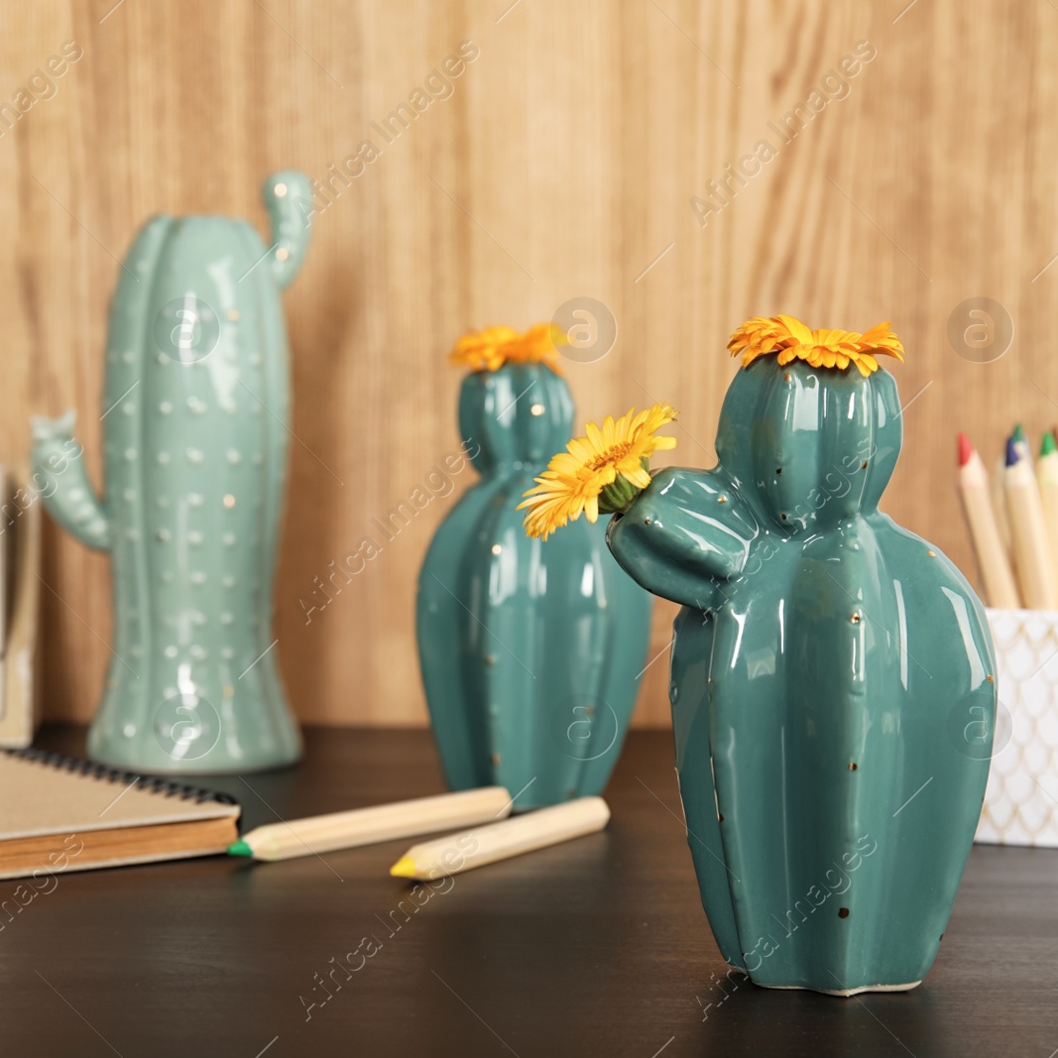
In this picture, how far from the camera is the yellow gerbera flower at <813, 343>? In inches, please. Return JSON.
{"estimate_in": 17.4}
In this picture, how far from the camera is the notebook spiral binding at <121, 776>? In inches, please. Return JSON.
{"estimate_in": 23.1}
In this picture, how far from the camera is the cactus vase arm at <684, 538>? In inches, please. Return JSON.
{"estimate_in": 17.5}
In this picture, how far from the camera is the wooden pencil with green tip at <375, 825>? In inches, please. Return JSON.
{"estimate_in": 22.0}
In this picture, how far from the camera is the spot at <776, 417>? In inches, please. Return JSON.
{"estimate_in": 17.4}
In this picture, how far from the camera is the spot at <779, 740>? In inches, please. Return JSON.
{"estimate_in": 17.3}
